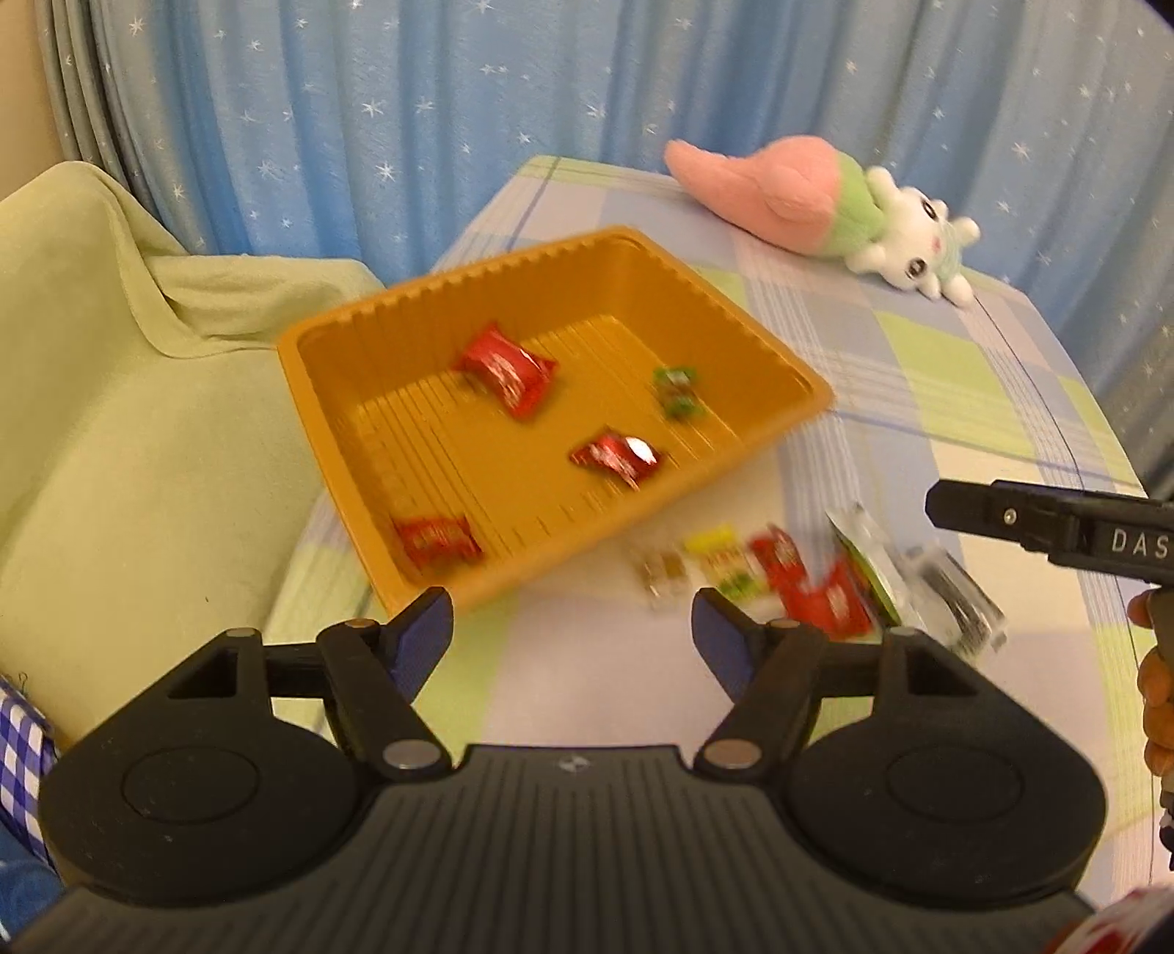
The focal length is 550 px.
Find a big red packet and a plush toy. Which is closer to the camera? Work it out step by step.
Big red packet: pixel (507, 369), depth ≈ 33.5 cm
Plush toy: pixel (830, 195), depth ≈ 45.2 cm
Comparison: 33.5 < 45.2
Closer: big red packet
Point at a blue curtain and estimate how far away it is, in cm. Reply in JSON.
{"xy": [456, 111], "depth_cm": 67.8}
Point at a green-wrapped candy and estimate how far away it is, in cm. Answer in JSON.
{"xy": [677, 393], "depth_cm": 35.8}
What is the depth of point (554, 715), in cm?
23.6
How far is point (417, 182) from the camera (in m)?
0.772
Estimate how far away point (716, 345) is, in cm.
35.3
